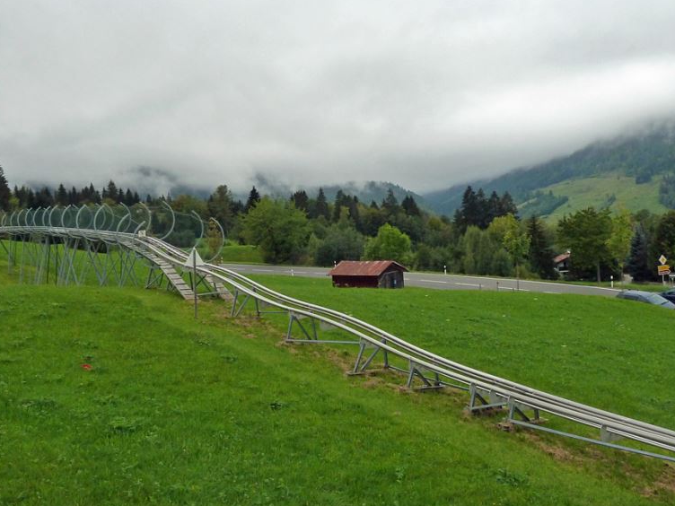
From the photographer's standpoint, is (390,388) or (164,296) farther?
(164,296)

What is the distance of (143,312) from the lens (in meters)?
16.7

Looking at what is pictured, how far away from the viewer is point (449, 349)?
16.9 m

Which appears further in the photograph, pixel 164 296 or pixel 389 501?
pixel 164 296

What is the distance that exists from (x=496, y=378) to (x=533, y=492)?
418 centimetres

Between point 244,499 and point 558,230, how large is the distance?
72.5 metres

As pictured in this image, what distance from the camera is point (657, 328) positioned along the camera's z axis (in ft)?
78.3

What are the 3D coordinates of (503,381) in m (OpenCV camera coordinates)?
(3.59, 2.79, 11.96)

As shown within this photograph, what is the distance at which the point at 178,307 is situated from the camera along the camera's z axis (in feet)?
62.9

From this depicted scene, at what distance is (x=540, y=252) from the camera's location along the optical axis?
77440 mm

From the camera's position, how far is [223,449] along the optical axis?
8420 millimetres

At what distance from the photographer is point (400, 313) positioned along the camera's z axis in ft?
71.5

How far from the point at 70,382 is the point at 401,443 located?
6523 mm

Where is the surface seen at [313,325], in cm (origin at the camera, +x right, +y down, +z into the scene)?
(-72, 216, 1626)

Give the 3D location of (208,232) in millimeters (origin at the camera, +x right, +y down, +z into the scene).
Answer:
(-16812, -2635, 70048)

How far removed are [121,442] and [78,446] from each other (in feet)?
1.98

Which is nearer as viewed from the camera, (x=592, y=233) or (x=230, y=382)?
(x=230, y=382)

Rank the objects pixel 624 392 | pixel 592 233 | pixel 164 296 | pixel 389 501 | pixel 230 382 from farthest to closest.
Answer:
1. pixel 592 233
2. pixel 164 296
3. pixel 624 392
4. pixel 230 382
5. pixel 389 501

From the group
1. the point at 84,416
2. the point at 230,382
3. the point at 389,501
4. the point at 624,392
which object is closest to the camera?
the point at 389,501

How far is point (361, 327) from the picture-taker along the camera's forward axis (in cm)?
1612

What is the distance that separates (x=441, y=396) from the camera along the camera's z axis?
1268 cm

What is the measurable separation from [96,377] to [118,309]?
5.82 meters

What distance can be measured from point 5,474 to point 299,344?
9.48m
